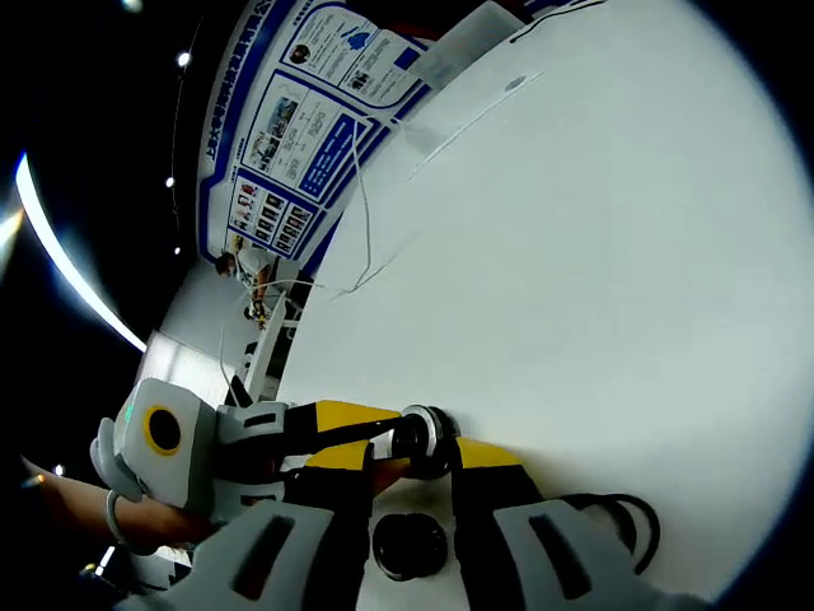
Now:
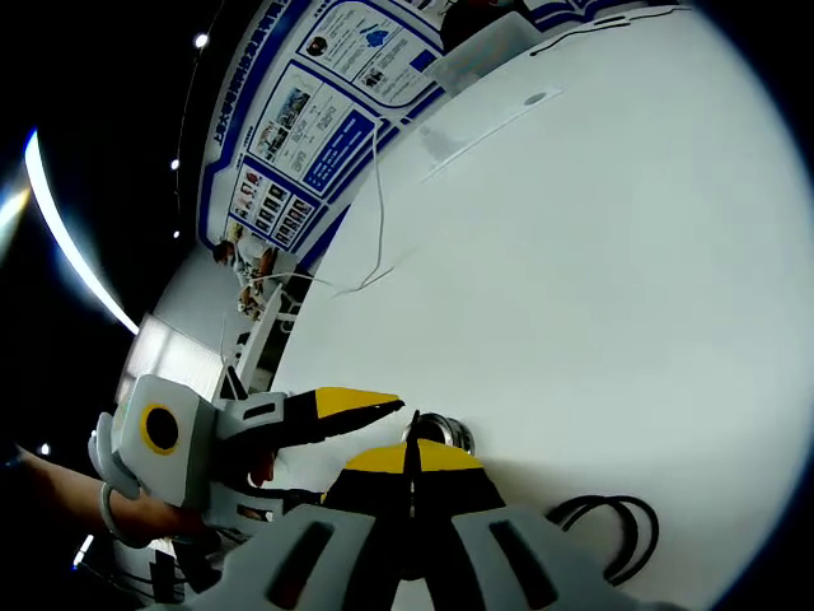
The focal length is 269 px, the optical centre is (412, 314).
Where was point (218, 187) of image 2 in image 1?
[214, 201]
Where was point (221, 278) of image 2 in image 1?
[225, 290]
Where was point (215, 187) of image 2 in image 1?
[212, 202]
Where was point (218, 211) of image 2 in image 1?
[217, 225]
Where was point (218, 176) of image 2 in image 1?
[213, 190]
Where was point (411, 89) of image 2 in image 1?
[398, 88]
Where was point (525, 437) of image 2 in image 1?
[514, 431]
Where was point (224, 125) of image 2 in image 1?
[215, 139]
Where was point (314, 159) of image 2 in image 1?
[308, 166]
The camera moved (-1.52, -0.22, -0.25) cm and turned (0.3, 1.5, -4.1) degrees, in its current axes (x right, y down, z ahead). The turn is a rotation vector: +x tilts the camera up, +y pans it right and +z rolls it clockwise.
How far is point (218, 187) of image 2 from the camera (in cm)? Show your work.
Same point in image 1: (214, 201)
Lens distortion: too large to triangulate
Depth by eye ≈ 240.8 cm
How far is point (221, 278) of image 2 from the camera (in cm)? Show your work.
Same point in image 1: (225, 290)
Lens distortion: too large to triangulate
Depth by eye ≈ 358.6 cm
